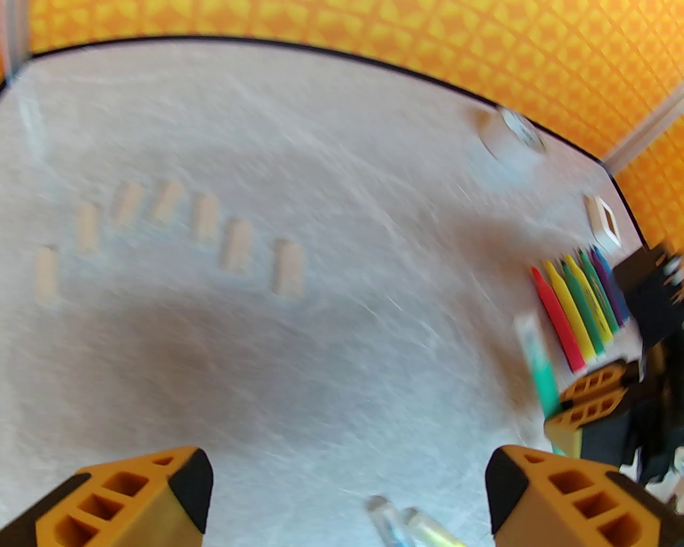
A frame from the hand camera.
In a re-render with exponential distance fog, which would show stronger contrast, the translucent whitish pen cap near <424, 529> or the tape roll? the translucent whitish pen cap
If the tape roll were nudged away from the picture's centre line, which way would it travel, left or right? right
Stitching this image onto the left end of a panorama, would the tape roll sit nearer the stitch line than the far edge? yes
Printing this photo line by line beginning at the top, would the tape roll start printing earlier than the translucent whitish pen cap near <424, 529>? yes
